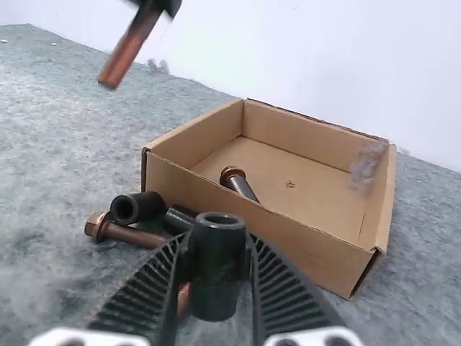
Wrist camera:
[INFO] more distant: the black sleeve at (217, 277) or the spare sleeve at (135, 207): the spare sleeve
